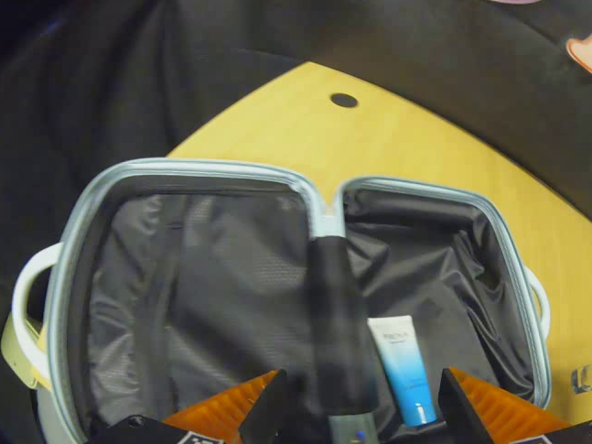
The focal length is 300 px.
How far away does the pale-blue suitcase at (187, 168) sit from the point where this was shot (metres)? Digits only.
0.262
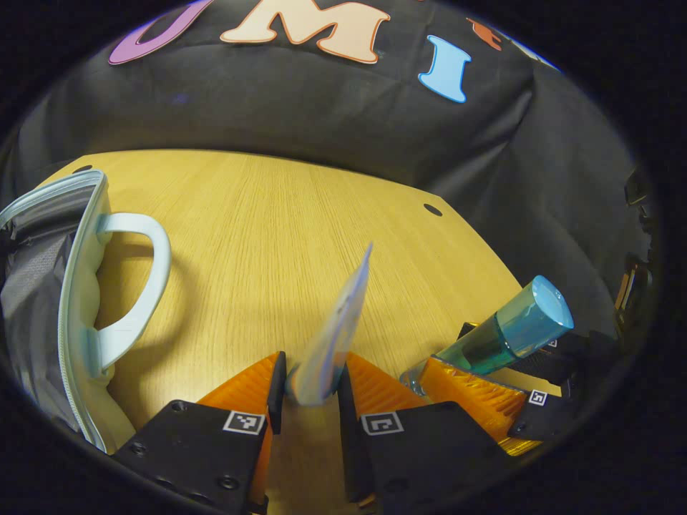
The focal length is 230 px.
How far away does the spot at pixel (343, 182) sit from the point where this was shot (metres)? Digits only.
0.453
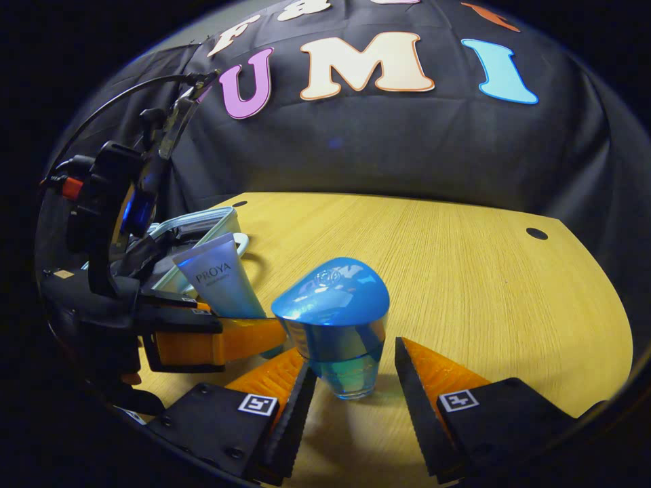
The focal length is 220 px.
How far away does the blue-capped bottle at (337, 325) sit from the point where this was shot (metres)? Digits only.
0.072
